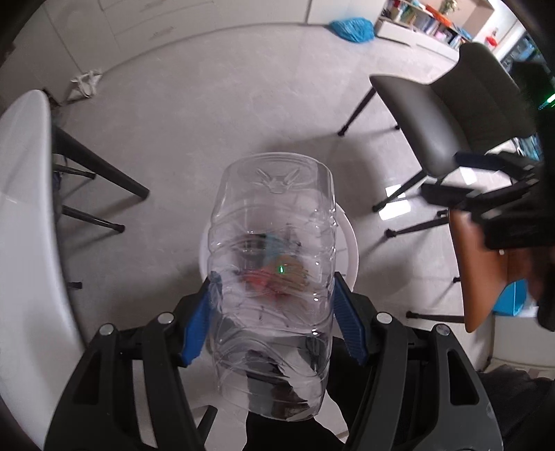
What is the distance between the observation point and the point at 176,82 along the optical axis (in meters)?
1.00

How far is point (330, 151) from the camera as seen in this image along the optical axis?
975 millimetres

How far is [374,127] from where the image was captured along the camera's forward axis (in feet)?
3.42

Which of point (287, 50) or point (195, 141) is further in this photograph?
point (287, 50)

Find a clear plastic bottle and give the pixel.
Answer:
[274,243]

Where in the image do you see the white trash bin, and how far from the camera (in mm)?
(350,243), 344 mm

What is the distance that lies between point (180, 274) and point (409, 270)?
1.07 metres

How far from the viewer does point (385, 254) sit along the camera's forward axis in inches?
35.65

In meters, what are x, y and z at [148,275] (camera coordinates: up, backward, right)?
(-0.210, -0.792, -0.536)

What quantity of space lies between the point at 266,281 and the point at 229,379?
5.7 cm

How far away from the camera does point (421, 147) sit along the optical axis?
0.52 m

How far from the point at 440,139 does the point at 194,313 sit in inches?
32.77

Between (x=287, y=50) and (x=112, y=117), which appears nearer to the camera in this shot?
(x=112, y=117)

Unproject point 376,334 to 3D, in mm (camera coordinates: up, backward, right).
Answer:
(-42, -70, 41)

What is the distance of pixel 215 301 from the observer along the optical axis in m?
0.10

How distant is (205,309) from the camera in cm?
9.5

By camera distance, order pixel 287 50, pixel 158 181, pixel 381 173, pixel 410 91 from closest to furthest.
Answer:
pixel 410 91 → pixel 158 181 → pixel 381 173 → pixel 287 50

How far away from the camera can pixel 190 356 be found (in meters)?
0.07

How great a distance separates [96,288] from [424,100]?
65.60 inches

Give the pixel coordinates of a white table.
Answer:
(24, 215)
